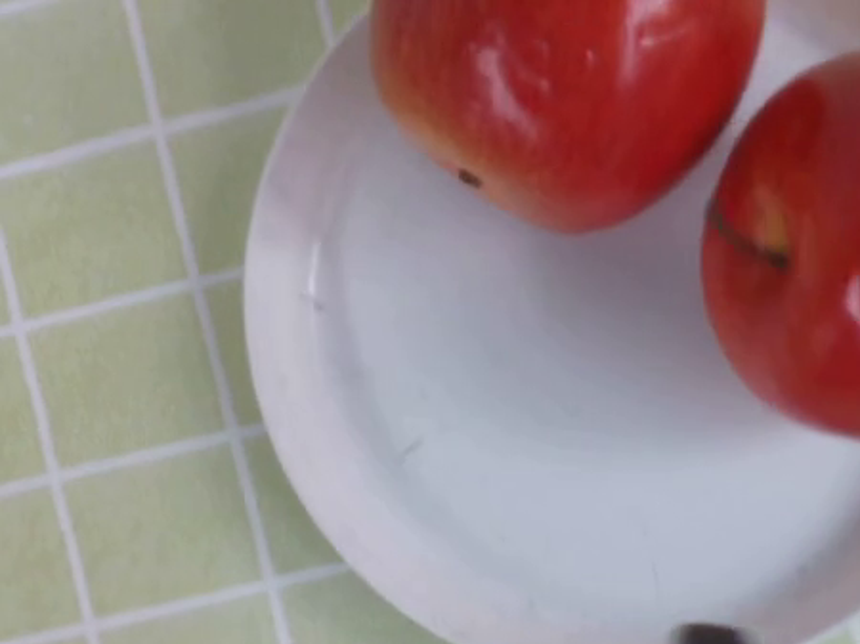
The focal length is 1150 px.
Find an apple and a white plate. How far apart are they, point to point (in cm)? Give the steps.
Apple: pixel (570, 109), depth: about 21.9 cm
White plate: pixel (516, 429), depth: about 29.5 cm
Offset across the image: about 5.9 cm
Depth offset = 29.5 - 21.9 = 7.6 cm
Straight-line distance = sqrt(offset across the image^2 + depth offset^2) = sqrt(5.9^2 + 7.6^2) = 9.6 cm
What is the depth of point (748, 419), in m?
0.291
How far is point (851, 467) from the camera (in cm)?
29.0
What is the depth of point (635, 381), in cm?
29.3
